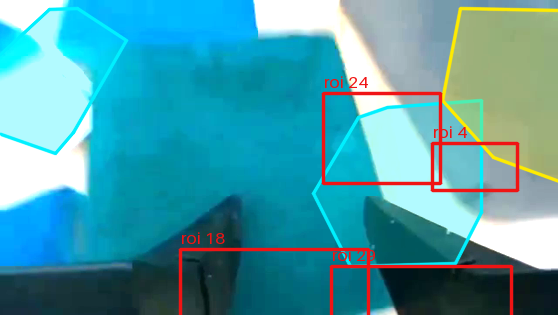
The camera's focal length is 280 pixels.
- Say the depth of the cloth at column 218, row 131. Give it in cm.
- 11.0 cm or so.
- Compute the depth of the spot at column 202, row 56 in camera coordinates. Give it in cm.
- Roughly 12.0 cm.
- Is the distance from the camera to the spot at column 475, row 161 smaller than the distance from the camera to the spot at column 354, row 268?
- no
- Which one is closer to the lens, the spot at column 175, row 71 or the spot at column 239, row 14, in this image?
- The nearer one is the spot at column 175, row 71.
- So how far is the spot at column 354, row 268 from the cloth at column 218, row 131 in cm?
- It comes to 7.2 cm.
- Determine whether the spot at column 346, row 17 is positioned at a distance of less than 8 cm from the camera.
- no
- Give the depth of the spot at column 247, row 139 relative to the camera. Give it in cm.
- Its depth is about 11.1 cm.
